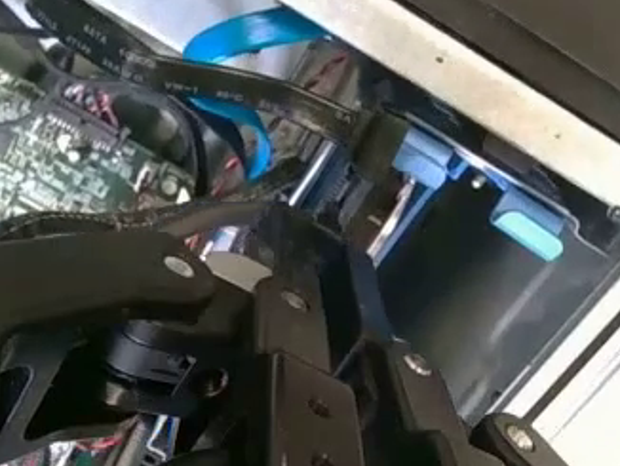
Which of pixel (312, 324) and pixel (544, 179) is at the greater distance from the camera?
pixel (544, 179)
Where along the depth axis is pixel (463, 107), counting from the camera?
15.0 cm
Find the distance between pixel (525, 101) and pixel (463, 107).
1.2 cm
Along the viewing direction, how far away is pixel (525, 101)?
14.9 cm
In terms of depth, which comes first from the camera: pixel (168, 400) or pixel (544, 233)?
pixel (168, 400)
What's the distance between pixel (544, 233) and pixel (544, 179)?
1.3 cm
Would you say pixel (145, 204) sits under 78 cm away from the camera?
yep
